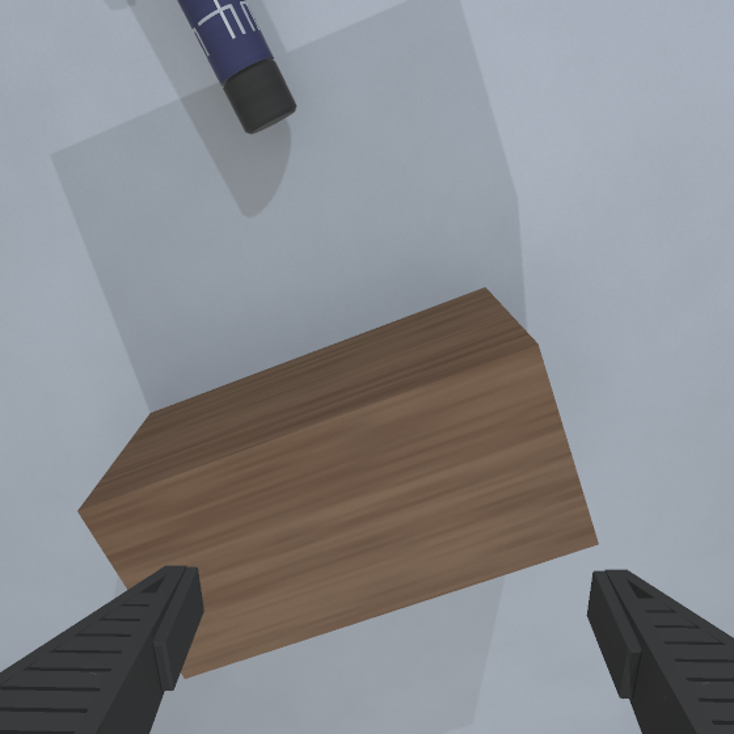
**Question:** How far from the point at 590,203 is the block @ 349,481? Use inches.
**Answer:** Around 4.3 inches, point to point.

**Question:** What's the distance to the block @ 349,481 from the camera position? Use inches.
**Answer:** Looks like 5.8 inches.

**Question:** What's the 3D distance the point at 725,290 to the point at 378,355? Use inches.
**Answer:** 4.4 inches or so.

